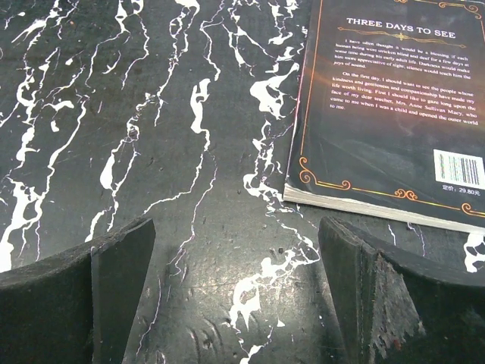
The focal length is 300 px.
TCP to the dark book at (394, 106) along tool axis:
8.9 centimetres
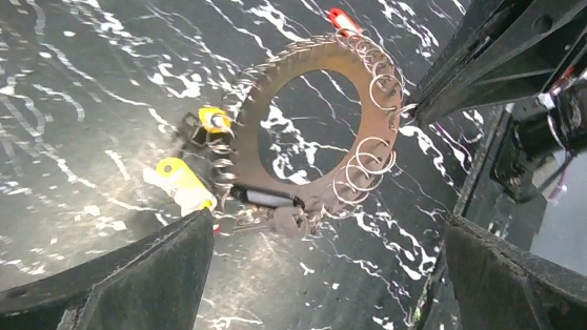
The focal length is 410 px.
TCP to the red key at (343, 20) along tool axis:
36.8 centimetres
